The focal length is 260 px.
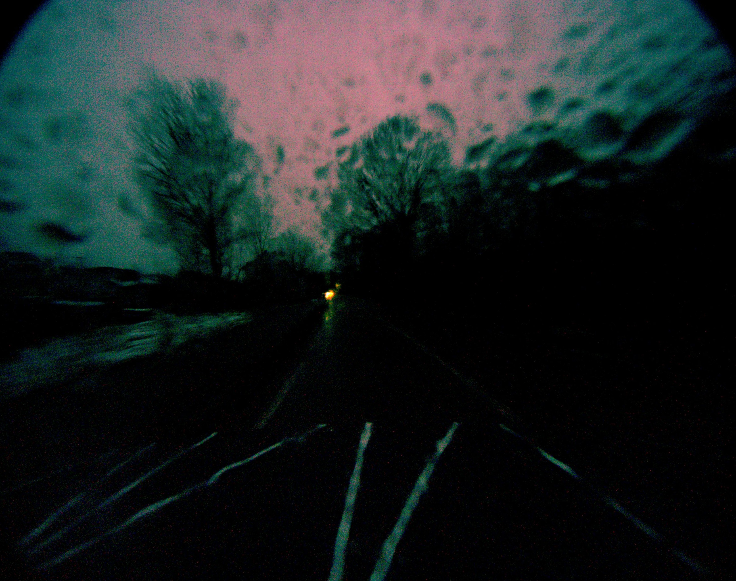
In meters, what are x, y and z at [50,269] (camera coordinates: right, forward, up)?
(-43.43, 35.25, 3.21)

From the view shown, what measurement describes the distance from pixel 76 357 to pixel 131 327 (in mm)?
4784

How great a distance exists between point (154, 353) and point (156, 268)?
14.4 meters

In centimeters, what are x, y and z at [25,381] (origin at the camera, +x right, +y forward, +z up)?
(-619, 466, -158)

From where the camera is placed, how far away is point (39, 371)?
5.16 m

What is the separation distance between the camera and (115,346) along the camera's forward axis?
7.24m

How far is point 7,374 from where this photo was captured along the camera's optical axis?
474cm

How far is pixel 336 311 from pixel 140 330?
13.0 meters

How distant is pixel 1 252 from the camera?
31.4 metres

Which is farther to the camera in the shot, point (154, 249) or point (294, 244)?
point (294, 244)

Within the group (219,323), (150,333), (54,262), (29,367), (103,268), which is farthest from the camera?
(103,268)

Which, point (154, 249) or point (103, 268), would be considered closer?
point (154, 249)

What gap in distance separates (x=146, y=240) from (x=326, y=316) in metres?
14.9

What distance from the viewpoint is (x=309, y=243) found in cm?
4134

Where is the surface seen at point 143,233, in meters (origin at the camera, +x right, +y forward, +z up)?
(-17.06, 19.52, 4.48)

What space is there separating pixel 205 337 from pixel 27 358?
3.72 m

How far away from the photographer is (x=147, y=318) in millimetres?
17712

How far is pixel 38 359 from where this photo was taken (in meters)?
5.76

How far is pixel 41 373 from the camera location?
5.03 m

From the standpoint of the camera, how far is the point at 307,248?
45.6m

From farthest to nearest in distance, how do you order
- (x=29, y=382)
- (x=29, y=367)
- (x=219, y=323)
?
(x=219, y=323)
(x=29, y=367)
(x=29, y=382)

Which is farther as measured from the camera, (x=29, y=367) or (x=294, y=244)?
(x=294, y=244)

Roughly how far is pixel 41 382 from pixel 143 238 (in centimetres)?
1970
